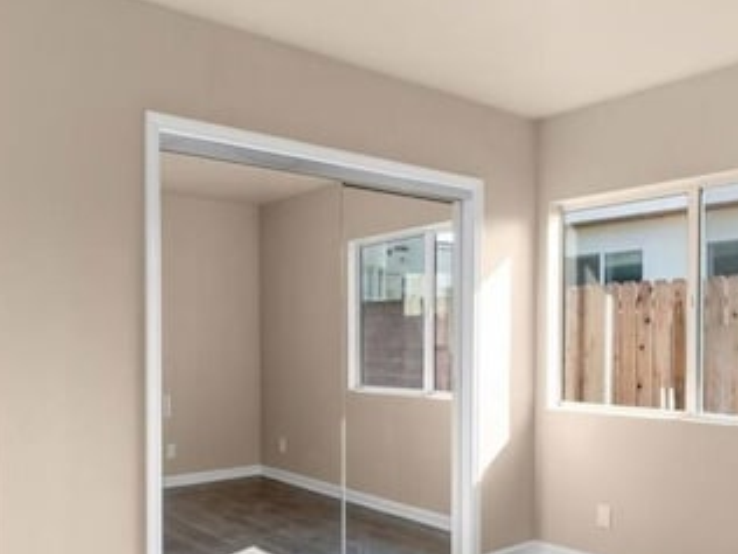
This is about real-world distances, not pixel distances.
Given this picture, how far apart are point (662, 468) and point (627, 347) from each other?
2.29 feet

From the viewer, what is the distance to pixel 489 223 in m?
4.32

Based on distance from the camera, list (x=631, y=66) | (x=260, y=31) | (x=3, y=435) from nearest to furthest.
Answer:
1. (x=3, y=435)
2. (x=260, y=31)
3. (x=631, y=66)

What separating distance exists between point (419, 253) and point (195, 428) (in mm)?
1686

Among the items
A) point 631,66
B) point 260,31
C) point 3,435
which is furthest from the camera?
point 631,66

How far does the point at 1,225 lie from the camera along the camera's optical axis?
96.0 inches

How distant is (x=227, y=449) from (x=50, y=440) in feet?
3.88

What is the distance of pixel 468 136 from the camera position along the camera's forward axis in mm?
4234

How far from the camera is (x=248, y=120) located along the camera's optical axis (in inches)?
126

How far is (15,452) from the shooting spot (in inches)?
93.8

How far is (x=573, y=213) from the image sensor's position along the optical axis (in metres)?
4.59

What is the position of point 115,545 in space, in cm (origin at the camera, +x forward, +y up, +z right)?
(259, -104, -98)

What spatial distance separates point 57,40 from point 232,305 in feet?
4.74

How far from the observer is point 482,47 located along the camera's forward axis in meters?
3.54

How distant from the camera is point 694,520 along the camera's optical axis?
3775 millimetres

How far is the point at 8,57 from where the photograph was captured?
252 cm

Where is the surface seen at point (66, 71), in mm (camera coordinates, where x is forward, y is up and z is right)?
(2664, 755, -1127)

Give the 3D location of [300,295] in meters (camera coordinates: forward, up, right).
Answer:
(3.93, -0.11, -0.39)

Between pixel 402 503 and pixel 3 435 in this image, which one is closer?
pixel 3 435

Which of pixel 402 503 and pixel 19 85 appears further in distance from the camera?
pixel 402 503

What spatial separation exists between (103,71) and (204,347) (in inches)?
51.1

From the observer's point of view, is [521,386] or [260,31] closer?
[260,31]

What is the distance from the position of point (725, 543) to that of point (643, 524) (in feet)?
1.33
